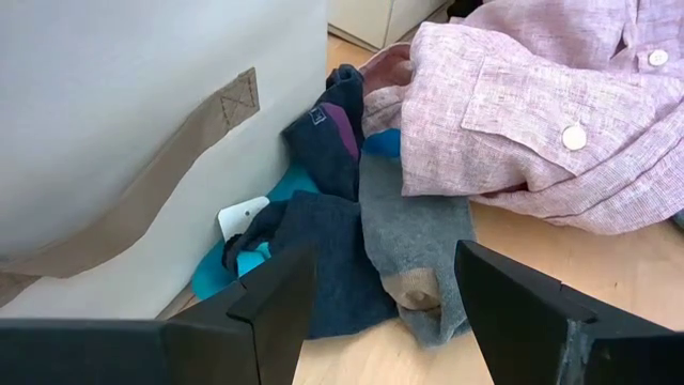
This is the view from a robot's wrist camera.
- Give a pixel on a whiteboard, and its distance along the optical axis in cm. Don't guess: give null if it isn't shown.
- null
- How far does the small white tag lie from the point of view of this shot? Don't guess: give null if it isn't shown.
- 22.0 centimetres
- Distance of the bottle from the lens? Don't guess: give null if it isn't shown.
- null
